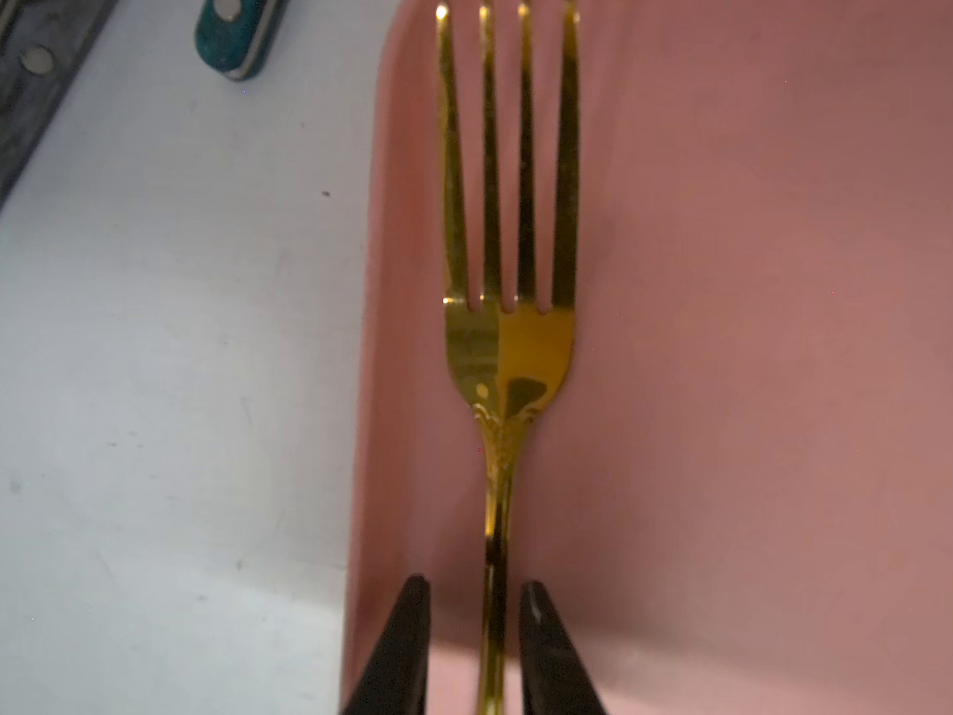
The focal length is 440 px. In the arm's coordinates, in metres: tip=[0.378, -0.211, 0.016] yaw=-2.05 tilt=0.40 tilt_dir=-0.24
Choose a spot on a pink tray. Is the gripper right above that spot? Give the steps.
Pink tray: pixel (814, 303)
Where the gripper would land: (480, 594)
Gap right in the picture ≈ 0.064 m
Gap up in the picture ≈ 0.059 m
Picture right, in the arm's axes = (cos(yaw), sin(yaw)) = (cos(-2.05), sin(-2.05)) = (-0.461, -0.887)
Picture up, in the arm's axes = (-sin(yaw), cos(yaw)) = (0.887, -0.461)
Move = gap right × picture right + gap up × picture up = 0.064 × (-0.461, -0.887) + 0.059 × (0.887, -0.461) = (0.023, -0.084) m
New position = tip + move = (0.378, -0.211) + (0.023, -0.084) = (0.401, -0.295) m
Length of the move = √(0.023² + (-0.084)²) = 0.087 m
Lined up (within 0.02 m)? 0.087 ≥ 0.02, so no
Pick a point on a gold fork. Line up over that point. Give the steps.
Gold fork: pixel (507, 343)
Where the gripper would land: (480, 594)
Gap right in the picture ≈ 0.006 m
Gap up in the picture ≈ 0.052 m
Picture right, in the arm's axes = (cos(yaw), sin(yaw)) = (cos(-2.05), sin(-2.05)) = (-0.461, -0.887)
Picture up, in the arm's axes = (-sin(yaw), cos(yaw)) = (0.887, -0.461)
Move = gap right × picture right + gap up × picture up = 0.006 × (-0.461, -0.887) + 0.052 × (0.887, -0.461) = (0.043, -0.029) m
New position = tip + move = (0.378, -0.211) + (0.043, -0.029) = (0.421, -0.240) m
Length of the move = √(0.043² + (-0.029)²) = 0.052 m
Lined up before the move (within 0.02 m)? 0.052 ≥ 0.02, so no
